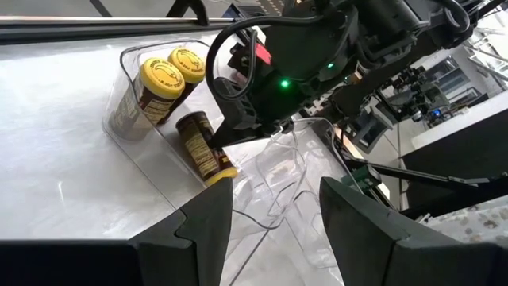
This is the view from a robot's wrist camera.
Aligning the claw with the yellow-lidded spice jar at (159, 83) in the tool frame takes 11.1 centimetres left and 2.5 centimetres up.
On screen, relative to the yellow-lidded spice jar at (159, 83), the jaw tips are lower.
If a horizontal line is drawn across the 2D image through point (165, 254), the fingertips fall above it.
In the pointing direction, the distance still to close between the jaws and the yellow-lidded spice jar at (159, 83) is 17.7 centimetres.
